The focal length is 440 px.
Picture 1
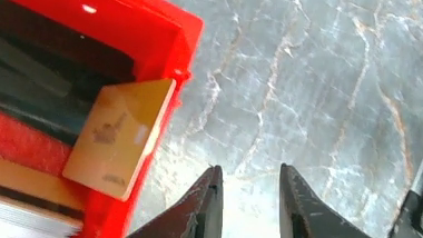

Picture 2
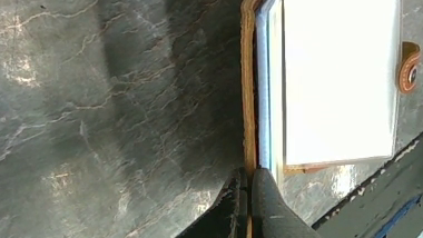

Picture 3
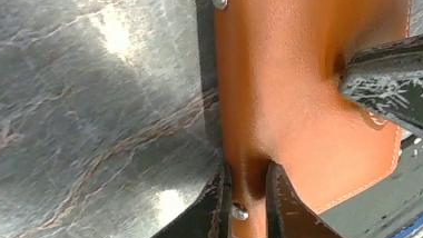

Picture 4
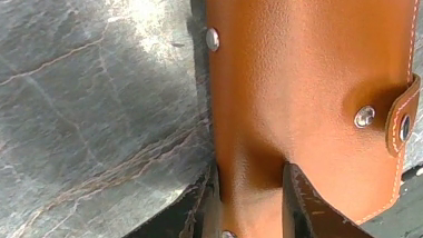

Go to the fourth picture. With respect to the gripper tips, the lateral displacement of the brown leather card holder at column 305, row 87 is 1.7 centimeters to the right.
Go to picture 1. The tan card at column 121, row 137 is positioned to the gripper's left.
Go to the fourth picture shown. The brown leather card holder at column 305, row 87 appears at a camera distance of 13.5 centimeters.
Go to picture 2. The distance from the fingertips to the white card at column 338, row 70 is 6.2 centimeters.
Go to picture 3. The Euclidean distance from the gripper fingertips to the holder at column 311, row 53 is 4.7 centimeters.
